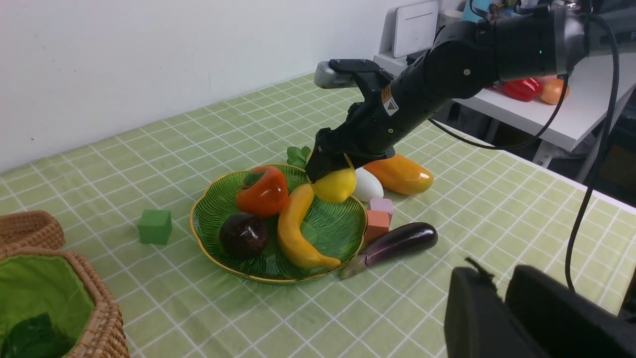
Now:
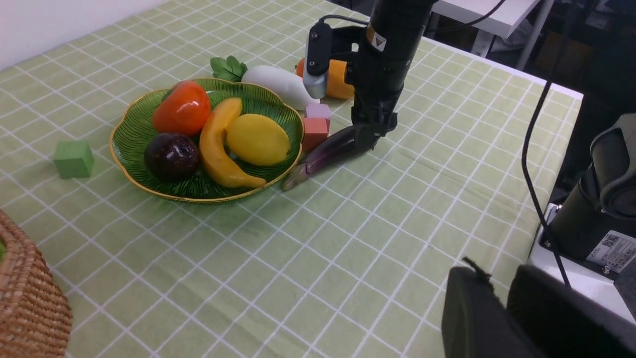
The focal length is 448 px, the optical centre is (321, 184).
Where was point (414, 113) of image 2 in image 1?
[475, 216]
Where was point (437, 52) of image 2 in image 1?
[501, 159]
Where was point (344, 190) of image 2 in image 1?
[401, 286]
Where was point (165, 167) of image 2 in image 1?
[240, 245]
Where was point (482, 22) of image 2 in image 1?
[545, 133]
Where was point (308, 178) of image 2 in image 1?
[366, 269]
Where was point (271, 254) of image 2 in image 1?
[324, 343]
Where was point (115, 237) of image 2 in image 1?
[181, 306]
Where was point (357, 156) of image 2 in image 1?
[416, 253]
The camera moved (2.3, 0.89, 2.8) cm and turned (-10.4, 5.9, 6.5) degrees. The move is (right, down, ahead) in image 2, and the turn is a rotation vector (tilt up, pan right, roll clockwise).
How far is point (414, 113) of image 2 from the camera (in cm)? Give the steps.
Same point in image 1: (475, 216)
Lens distortion: small
Corrected for the turn = (475, 216) rotated by (10.4, -5.9, -6.5) degrees = (424, 120)
Disparity in x = 424 - 414 = 10 px
Pixels from centre = 424 - 321 = 103 px
Depth = (focal length × move right - pixels from centre × move ahead) / disparity = (448 × 2.3 - 103 × 2.8) / 10 = (1030.4 - 288.4) / 10 = 742 / 10 = 74.2 cm
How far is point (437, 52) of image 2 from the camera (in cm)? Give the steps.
Same point in image 1: (501, 159)
Lens distortion: small
Corrected for the turn = (501, 159) rotated by (10.4, -5.9, -6.5) degrees = (445, 60)
Disparity in x = 445 - 437 = 8 px, too small to triangulate
Depth ≈ 90.5 cm
